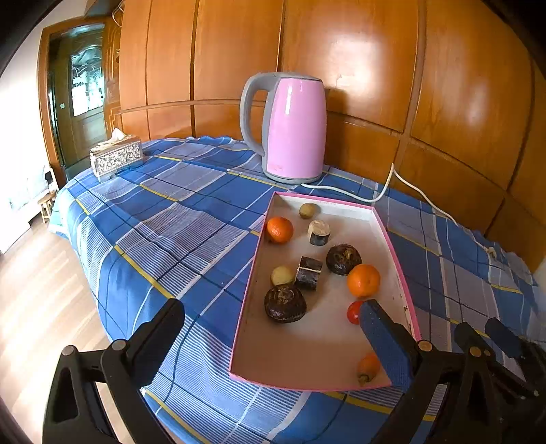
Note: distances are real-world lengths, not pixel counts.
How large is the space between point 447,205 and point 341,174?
0.34 m

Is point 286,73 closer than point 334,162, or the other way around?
point 286,73

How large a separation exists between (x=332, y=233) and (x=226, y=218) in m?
0.18

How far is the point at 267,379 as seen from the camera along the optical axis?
0.523 feet

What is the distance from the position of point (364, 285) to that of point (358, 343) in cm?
6.6

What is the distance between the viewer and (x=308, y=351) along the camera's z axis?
183mm

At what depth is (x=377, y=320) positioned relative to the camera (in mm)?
86

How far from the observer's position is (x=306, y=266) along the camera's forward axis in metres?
0.23

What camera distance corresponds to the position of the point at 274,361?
17.4 cm

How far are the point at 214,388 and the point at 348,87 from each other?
65.7cm

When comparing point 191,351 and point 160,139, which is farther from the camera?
point 160,139

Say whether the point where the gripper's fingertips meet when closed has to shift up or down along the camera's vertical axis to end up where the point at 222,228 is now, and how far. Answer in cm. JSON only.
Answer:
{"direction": "up", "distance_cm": 4.9}

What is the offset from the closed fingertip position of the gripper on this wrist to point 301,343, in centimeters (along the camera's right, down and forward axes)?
(3.0, 7.1, 6.0)

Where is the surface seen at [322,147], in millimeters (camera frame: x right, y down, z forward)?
(113, -200, 426)

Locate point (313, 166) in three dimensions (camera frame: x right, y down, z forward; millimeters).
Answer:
(93, -156, 437)

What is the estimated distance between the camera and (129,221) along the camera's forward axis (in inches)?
12.62

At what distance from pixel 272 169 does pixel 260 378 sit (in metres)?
0.40

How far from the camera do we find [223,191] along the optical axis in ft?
1.37

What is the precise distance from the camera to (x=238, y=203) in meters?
0.39

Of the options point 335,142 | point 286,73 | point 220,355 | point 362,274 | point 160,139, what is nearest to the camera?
point 220,355

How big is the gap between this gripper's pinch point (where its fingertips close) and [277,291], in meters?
0.09

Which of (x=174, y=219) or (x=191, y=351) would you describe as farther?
(x=174, y=219)

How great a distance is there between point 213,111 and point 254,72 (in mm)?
232

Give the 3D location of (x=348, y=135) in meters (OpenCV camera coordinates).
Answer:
(0.214, -0.284, 0.503)

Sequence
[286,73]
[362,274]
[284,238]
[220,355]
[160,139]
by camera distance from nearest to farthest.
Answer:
1. [220,355]
2. [362,274]
3. [284,238]
4. [286,73]
5. [160,139]

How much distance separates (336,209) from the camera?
14.32 inches

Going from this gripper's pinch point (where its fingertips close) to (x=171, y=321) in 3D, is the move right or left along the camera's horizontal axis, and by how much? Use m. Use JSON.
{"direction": "left", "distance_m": 0.047}
